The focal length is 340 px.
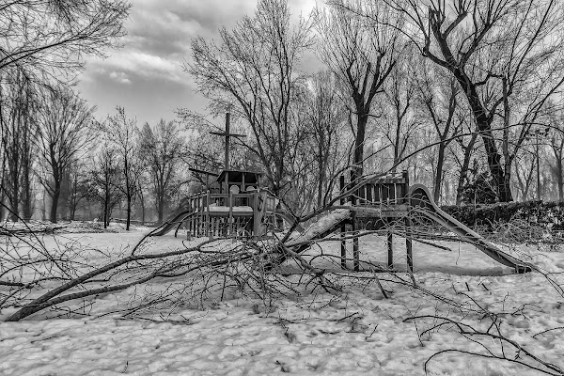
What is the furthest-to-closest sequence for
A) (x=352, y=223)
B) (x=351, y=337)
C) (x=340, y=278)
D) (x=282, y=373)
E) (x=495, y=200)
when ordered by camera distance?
(x=495, y=200)
(x=352, y=223)
(x=340, y=278)
(x=351, y=337)
(x=282, y=373)

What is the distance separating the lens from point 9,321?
2869mm

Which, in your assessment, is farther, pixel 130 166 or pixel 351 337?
pixel 130 166

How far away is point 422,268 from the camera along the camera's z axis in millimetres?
5887

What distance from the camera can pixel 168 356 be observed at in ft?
7.29

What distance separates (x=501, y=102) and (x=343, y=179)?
38.0 ft

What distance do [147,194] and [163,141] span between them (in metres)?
15.1

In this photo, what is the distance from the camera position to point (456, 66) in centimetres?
1216

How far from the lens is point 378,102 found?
1981 centimetres

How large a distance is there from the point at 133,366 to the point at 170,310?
1.30m

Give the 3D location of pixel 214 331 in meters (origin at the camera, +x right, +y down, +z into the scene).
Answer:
(-0.55, 1.17, 2.78)

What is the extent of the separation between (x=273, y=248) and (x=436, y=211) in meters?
3.20

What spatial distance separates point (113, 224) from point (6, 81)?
81.2ft

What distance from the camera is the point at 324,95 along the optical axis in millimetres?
18734

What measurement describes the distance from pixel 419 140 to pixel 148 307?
2411 cm

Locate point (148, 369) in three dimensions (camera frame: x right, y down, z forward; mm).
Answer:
(-788, 1070, 2008)

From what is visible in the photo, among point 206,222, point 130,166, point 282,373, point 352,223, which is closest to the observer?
point 282,373

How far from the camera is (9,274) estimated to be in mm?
5043

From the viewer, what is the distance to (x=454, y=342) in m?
2.56

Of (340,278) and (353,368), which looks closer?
(353,368)

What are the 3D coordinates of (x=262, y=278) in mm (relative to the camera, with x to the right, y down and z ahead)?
(-198, 934, 3514)

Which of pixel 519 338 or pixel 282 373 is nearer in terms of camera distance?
pixel 282 373

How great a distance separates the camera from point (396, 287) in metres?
4.42
